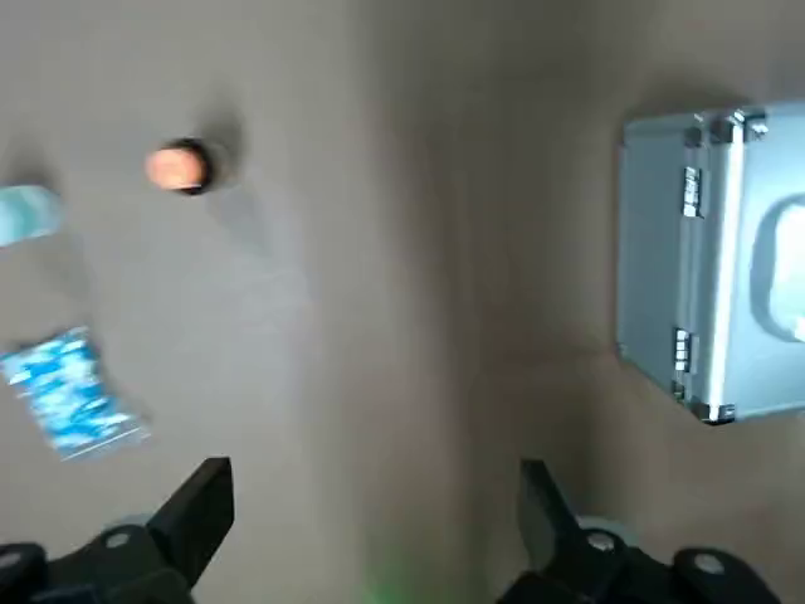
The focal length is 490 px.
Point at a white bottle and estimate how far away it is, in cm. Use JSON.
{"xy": [29, 206], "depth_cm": 41.6}
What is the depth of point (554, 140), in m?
0.469
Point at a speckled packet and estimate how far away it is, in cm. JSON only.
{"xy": [57, 374], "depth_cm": 48.1}
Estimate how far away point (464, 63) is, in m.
0.443
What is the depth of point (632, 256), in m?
0.475
